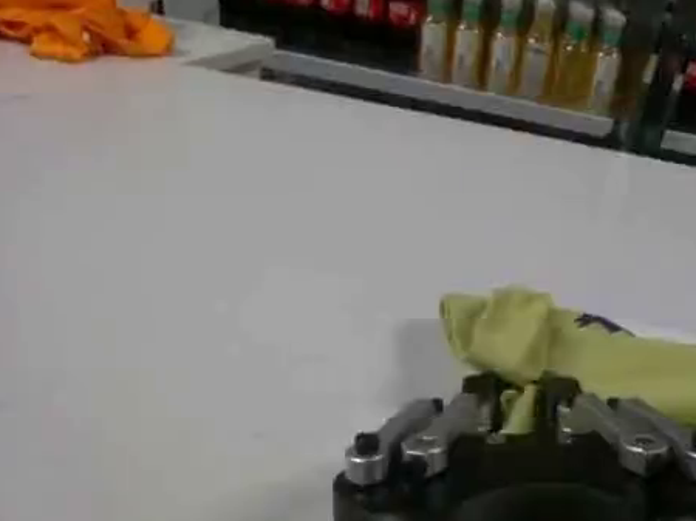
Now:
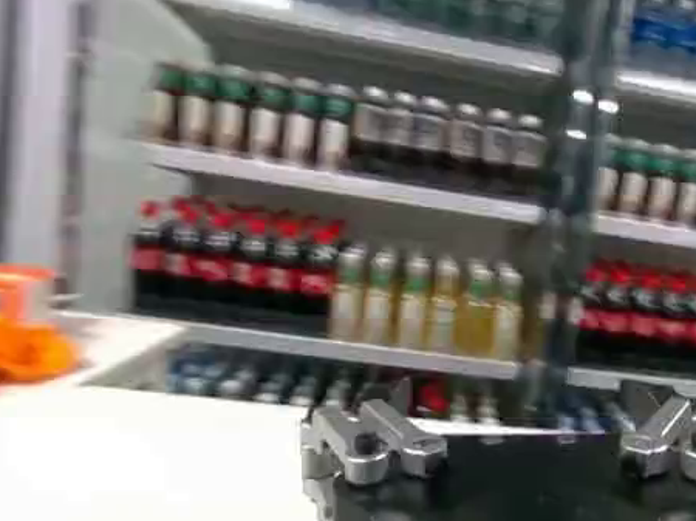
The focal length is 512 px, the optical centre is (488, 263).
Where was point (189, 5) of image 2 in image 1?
out of view
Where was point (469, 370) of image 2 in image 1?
[559, 122]
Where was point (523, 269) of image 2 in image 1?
[630, 10]
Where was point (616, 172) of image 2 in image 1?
out of view
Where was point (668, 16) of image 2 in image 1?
out of view
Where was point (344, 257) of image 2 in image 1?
out of view
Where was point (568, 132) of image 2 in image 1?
out of view
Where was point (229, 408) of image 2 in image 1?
[319, 97]
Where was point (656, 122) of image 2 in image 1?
out of view
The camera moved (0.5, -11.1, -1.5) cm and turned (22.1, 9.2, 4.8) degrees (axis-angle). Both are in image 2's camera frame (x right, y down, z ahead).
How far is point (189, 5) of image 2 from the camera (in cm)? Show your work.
In image 1: out of view, so can't triangulate
Estimated depth ~ 109.7 cm
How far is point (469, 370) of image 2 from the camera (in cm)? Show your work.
In image 1: (559, 122)
Lens distortion: small
With the camera's turn undone = (559, 122) rotated by (-22.1, -9.2, -4.8) degrees = (471, 322)
Shift in y = 322 - 370 = -48 px
Pixels from centre = 322 - 263 = 59 px
Depth = (focal length * move down - pixels from centre * move ahead) / shift = (512 * (-11.1) - 59 * (-1.5)) / (-48) = (-5683.2 - (-88.5)) / (-48) = -5594.7 / (-48) = 116.6 cm
